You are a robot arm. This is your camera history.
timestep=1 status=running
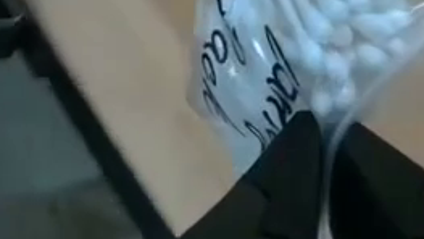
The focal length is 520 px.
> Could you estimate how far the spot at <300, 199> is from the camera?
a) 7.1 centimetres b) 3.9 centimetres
a)
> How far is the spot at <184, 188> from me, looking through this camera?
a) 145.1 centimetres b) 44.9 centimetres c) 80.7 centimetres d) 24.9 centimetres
d)
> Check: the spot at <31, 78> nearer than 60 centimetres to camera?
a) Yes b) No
a)
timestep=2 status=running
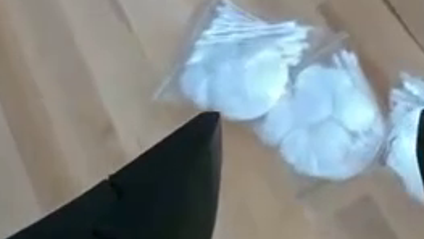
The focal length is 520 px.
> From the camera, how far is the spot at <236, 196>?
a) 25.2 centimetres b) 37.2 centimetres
b)
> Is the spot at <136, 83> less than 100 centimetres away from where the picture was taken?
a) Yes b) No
a)
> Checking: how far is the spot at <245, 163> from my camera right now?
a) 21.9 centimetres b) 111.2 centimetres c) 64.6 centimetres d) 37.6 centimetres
d)
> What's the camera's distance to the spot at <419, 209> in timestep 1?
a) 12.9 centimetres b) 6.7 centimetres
b)
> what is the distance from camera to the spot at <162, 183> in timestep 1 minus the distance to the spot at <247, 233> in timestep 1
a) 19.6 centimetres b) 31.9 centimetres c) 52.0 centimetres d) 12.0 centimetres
a)
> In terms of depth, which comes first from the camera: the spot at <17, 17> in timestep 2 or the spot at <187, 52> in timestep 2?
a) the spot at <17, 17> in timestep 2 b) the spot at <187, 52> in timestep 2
b)
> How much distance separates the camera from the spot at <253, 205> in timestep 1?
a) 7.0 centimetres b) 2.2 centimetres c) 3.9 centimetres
a)
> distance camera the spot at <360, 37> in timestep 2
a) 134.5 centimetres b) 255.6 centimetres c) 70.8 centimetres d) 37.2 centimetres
d)
